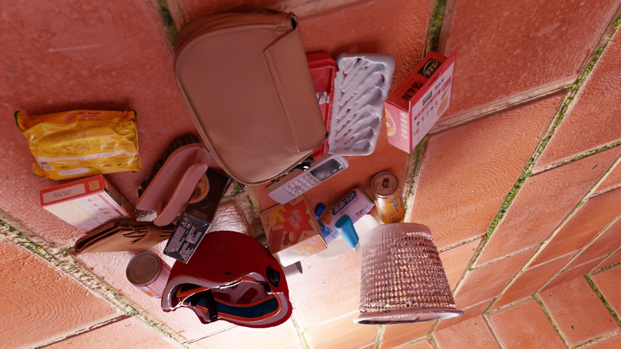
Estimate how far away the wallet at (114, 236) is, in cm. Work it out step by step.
Edge pixels: (79, 238), (171, 233)
Actual size parallel to the image plane ≈ 14.8 cm
Size in the image = √((171 - 79)² + (238 - 233)²) = 92 px
Focal length ≈ 450 px
Distance = focal length · actual size / size in the image = 450 · 14.8 / 92 = 72.4 cm
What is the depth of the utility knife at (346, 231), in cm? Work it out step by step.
Edge pixels: (338, 218), (360, 247)
Actual size parallel to the image plane ≈ 7.3 cm
Size in the image = √((360 - 338)² + (247 - 218)²) = 36 px
Distance = focal length · actual size / size in the image = 450 · 7.3 / 36 = 91.2 cm
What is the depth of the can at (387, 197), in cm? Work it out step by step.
Edge pixels: (382, 171), (393, 222)
Actual size parallel to the image plane ≈ 10.8 cm
Size in the image = √((393 - 382)² + (222 - 171)²) = 52 px
Distance = focal length · actual size / size in the image = 450 · 10.8 / 52 = 93.5 cm
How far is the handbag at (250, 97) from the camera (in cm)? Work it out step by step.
Edge pixels: (222, 13), (265, 182)
Actual size parallel to the image plane ≈ 20.6 cm
Size in the image = √((265 - 222)² + (182 - 13)²) = 174 px
Distance = focal length · actual size / size in the image = 450 · 20.6 / 174 = 53.3 cm
